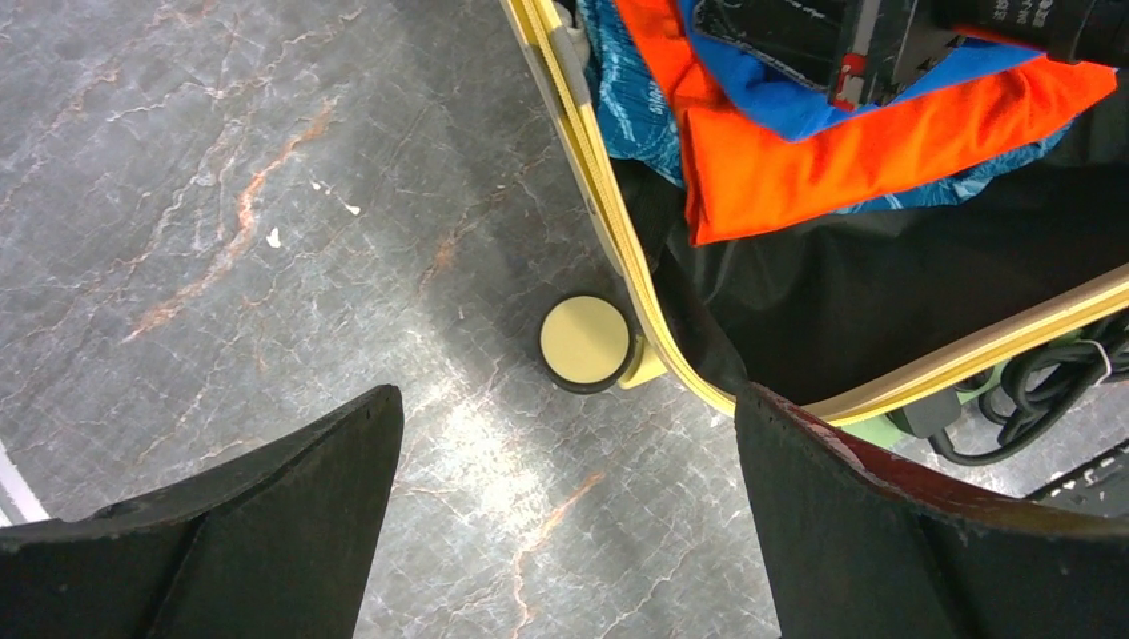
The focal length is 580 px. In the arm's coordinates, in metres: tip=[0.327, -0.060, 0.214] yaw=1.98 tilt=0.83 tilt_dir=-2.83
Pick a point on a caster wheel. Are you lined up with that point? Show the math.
Caster wheel: pixel (586, 329)
Where the gripper would land if lowered straight down: (538, 340)
Offset right in the picture ≈ 0.025 m
Offset up in the picture ≈ 0.005 m
Picture right, in the arm's axes = (cos(yaw), sin(yaw)) = (cos(1.98), sin(1.98)) = (-0.398, 0.917)
Picture up, in the arm's axes = (-sin(yaw), cos(yaw)) = (-0.917, -0.398)
Move = offset right * picture right + offset up * picture up = 0.025 * (-0.398, 0.917) + 0.005 * (-0.917, -0.398) = (-0.015, 0.021) m
New position = tip + move = (0.327, -0.060) + (-0.015, 0.021) = (0.312, -0.039) m
Length of the move = sqrt((-0.015)^2 + 0.021^2) = 0.026 m
Lined up (within 0.02 m)? 0.026 >= 0.02, so no
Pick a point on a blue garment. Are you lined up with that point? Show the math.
Blue garment: pixel (782, 105)
Where the gripper would land if lowered straight down: (538, 340)
Offset right in the picture ≈ 0.108 m
Offset up in the picture ≈ 0.108 m
Picture right, in the arm's axes = (cos(yaw), sin(yaw)) = (cos(1.98), sin(1.98)) = (-0.398, 0.917)
Picture up, in the arm's axes = (-sin(yaw), cos(yaw)) = (-0.917, -0.398)
Move = offset right * picture right + offset up * picture up = 0.108 * (-0.398, 0.917) + 0.108 * (-0.917, -0.398) = (-0.142, 0.056) m
New position = tip + move = (0.327, -0.060) + (-0.142, 0.056) = (0.185, -0.004) m
Length of the move = sqrt((-0.142)^2 + 0.056^2) = 0.153 m
Lined up (within 0.02 m)? 0.153 >= 0.02, so no
